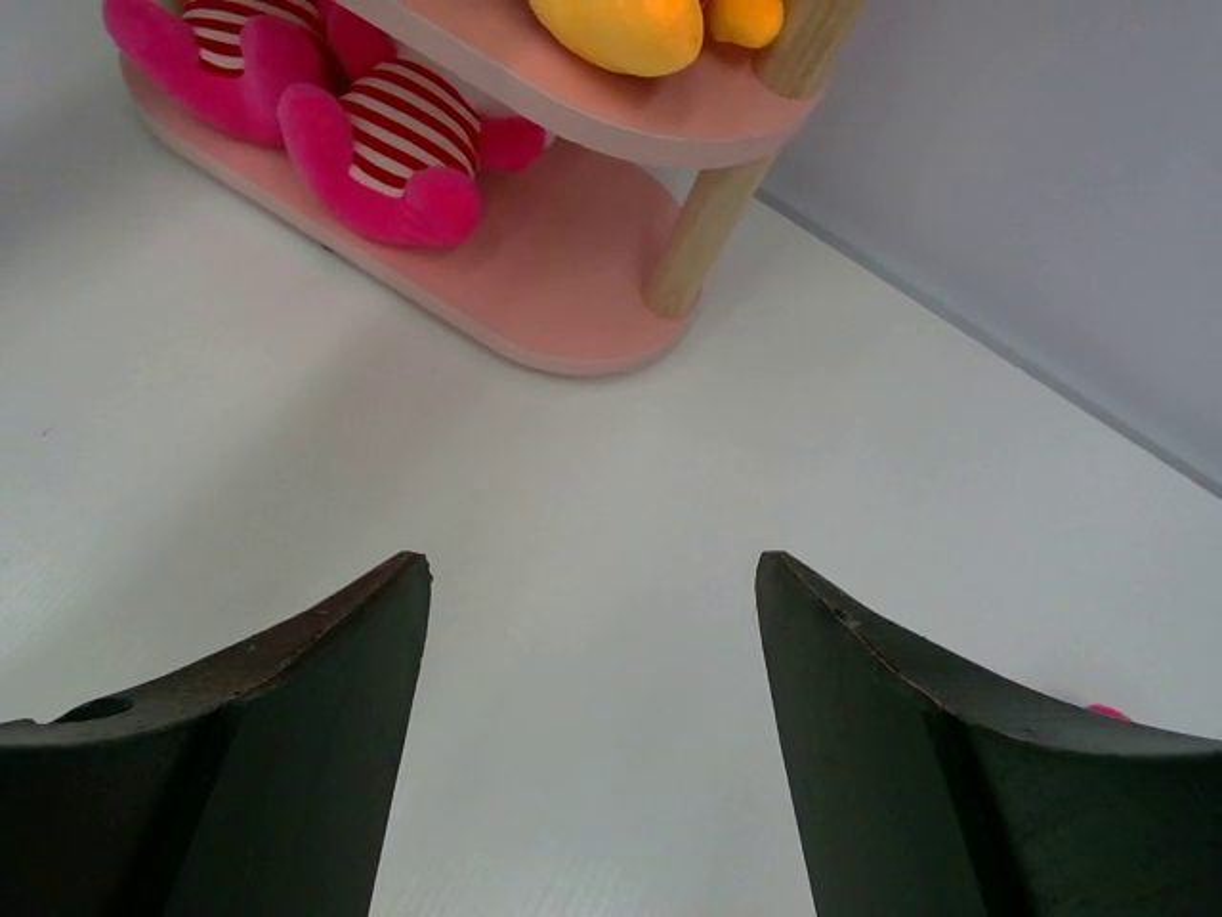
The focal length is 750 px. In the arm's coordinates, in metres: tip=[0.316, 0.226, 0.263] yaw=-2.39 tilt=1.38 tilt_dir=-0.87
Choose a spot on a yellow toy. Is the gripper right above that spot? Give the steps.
Yellow toy: at (625, 37)
Spot straight below the gripper: (471, 745)
Gap right in the image ≈ 0.012 m
Gap up in the image ≈ 0.197 m
Image right, in the arm's axes = (cos(yaw), sin(yaw)) = (cos(-2.39), sin(-2.39)) = (-0.731, -0.683)
Image up, in the arm's axes = (-sin(yaw), cos(yaw)) = (0.683, -0.731)
Move = gap right * image right + gap up * image up = 0.012 * (-0.731, -0.683) + 0.197 * (0.683, -0.731) = (0.126, -0.152) m
New position = tip + move = (0.316, 0.226) + (0.126, -0.152) = (0.442, 0.074) m
Distance to move = sqrt(0.126^2 + (-0.152)^2) = 0.197 m
Lined up (within 0.02 m)? 0.197 >= 0.02, so no
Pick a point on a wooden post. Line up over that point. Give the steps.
Wooden post: at (795, 67)
Spot straight below the gripper: (471, 745)
Gap right in the image ≈ 0.090 m
Gap up in the image ≈ 0.237 m
Image right, in the arm's axes = (cos(yaw), sin(yaw)) = (cos(-2.39), sin(-2.39)) = (-0.731, -0.683)
Image up, in the arm's axes = (-sin(yaw), cos(yaw)) = (0.683, -0.731)
Move = gap right * image right + gap up * image up = 0.090 * (-0.731, -0.683) + 0.237 * (0.683, -0.731) = (0.096, -0.235) m
New position = tip + move = (0.316, 0.226) + (0.096, -0.235) = (0.412, -0.009) m
Distance to move = sqrt(0.096^2 + (-0.235)^2) = 0.254 m
Already lined up (within 0.02 m)? 0.254 >= 0.02, so no
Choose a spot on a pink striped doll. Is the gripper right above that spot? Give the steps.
Pink striped doll: at (392, 151)
Spot straight below the gripper: (471, 745)
Gap right in the image ≈ -0.075 m
Gap up in the image ≈ 0.283 m
Image right, in the arm's axes = (cos(yaw), sin(yaw)) = (cos(-2.39), sin(-2.39)) = (-0.731, -0.683)
Image up, in the arm's axes = (-sin(yaw), cos(yaw)) = (0.683, -0.731)
Move = gap right * image right + gap up * image up = -0.075 * (-0.731, -0.683) + 0.283 * (0.683, -0.731) = (0.248, -0.156) m
New position = tip + move = (0.316, 0.226) + (0.248, -0.156) = (0.564, 0.070) m
Distance to move = sqrt(0.248^2 + (-0.156)^2) = 0.293 m
Lined up (within 0.02 m)? 0.293 >= 0.02, so no
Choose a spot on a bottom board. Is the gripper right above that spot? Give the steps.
Bottom board: at (545, 285)
Spot straight below the gripper: (471, 745)
Gap right in the image ≈ 0.018 m
Gap up in the image ≈ 0.256 m
Image right, in the arm's axes = (cos(yaw), sin(yaw)) = (cos(-2.39), sin(-2.39)) = (-0.731, -0.683)
Image up, in the arm's axes = (-sin(yaw), cos(yaw)) = (0.683, -0.731)
Move = gap right * image right + gap up * image up = 0.018 * (-0.731, -0.683) + 0.256 * (0.683, -0.731) = (0.162, -0.199) m
New position = tip + move = (0.316, 0.226) + (0.162, -0.199) = (0.478, 0.027) m
Distance to move = sqrt(0.162^2 + (-0.199)^2) = 0.257 m
Lined up (within 0.02 m)? 0.257 >= 0.02, so no
